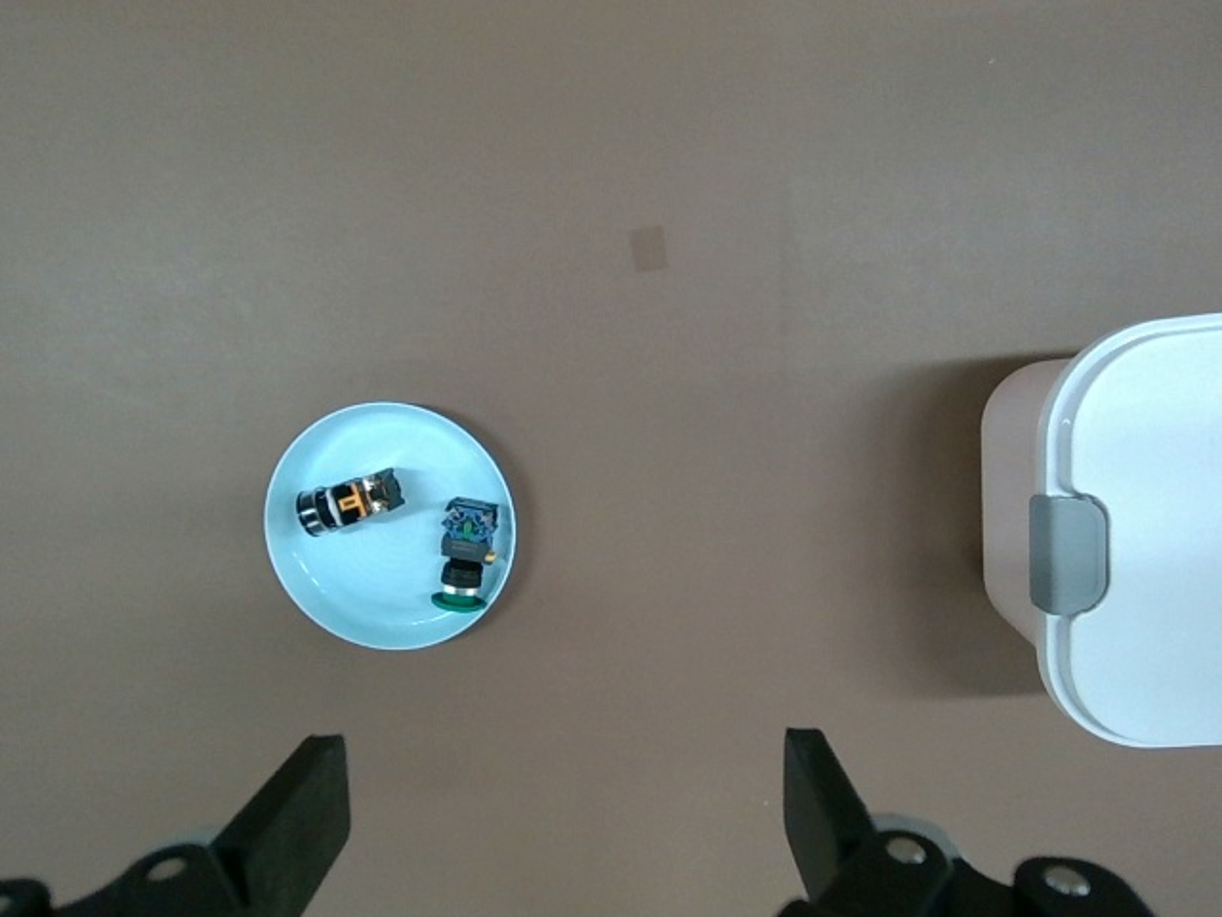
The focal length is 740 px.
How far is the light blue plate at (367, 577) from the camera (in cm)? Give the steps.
Actual size: about 18.3 cm
Edge pixels: (264, 526), (514, 526)
Size in the image = 514 - 264 = 250 px
Distance from the camera = focal length * actual size / size in the image = 740 * 18.3 / 250 = 54.2 cm
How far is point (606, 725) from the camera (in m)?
0.57
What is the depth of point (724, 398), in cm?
53.6
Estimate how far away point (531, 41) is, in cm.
50.5
